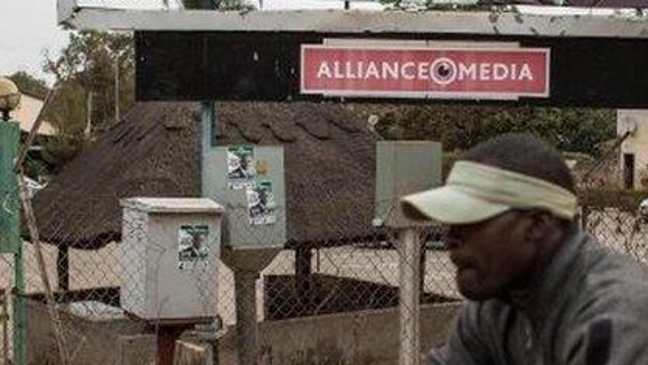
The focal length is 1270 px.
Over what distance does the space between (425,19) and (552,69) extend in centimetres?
97

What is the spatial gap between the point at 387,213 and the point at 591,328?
5949mm

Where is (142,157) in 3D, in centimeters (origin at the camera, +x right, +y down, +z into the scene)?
(-187, -26, 1341)

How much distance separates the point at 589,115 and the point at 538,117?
30.8ft

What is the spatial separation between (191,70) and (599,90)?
287 cm

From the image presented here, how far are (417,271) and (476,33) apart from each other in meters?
1.80

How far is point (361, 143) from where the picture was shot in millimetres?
14614

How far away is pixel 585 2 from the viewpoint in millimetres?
8953

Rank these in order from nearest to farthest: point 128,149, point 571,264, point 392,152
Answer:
1. point 571,264
2. point 392,152
3. point 128,149

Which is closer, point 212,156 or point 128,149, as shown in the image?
point 212,156

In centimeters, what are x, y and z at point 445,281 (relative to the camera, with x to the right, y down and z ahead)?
(183, 150, 1909)

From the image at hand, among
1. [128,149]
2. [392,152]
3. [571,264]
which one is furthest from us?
[128,149]

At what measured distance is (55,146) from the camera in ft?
136

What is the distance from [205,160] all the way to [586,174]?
2045 centimetres

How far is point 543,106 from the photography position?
8972 mm

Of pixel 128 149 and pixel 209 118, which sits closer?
pixel 209 118

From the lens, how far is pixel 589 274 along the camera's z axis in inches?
91.3

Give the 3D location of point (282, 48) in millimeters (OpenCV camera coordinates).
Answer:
(-289, -935, 8915)

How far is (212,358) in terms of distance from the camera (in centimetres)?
1025

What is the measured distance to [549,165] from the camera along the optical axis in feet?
7.83

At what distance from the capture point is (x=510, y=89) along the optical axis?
8.84 metres

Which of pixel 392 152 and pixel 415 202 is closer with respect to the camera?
pixel 415 202

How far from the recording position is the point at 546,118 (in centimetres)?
3941
